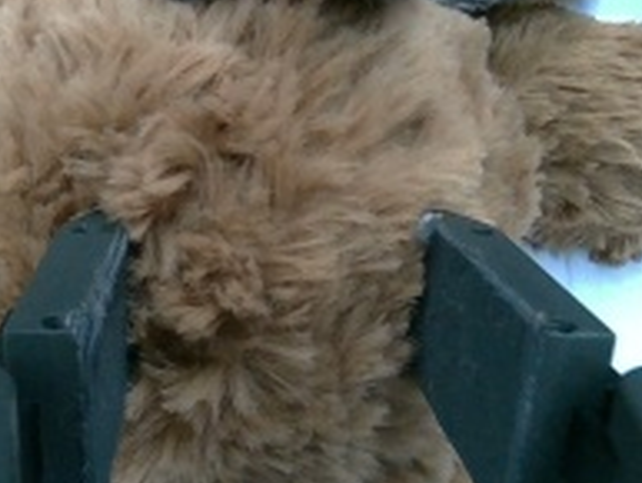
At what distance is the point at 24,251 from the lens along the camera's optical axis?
100 millimetres

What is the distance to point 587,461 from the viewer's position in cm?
7.7

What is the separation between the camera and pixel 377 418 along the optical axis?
106mm

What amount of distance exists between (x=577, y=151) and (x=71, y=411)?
158 millimetres

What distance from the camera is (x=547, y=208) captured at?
203mm

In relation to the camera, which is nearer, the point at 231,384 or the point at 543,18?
the point at 231,384

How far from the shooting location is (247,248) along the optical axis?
97 millimetres

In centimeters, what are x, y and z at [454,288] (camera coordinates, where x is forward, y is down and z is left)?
(9.5, 0.6, -1.6)

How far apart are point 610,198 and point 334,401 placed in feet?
0.407

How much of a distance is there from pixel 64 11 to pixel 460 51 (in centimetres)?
7.6

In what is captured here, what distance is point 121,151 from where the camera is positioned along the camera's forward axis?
0.098 m

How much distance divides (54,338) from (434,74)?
79mm

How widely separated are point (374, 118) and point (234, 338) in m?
0.039

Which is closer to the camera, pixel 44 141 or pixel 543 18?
pixel 44 141

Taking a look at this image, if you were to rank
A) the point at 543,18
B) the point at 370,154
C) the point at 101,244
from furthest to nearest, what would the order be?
the point at 543,18, the point at 370,154, the point at 101,244

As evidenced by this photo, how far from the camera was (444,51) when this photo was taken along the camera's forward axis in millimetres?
131

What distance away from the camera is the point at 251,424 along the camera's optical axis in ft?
0.329

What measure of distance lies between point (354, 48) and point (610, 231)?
0.382 ft

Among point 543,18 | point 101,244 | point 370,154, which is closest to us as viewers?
point 101,244

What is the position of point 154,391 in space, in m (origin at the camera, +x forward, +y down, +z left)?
(0.097, 0.021, 0.023)

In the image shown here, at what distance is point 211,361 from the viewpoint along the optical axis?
0.321 ft

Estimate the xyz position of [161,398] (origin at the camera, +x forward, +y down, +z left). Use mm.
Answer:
(97, 21, 22)

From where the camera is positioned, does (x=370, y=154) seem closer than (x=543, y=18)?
Yes
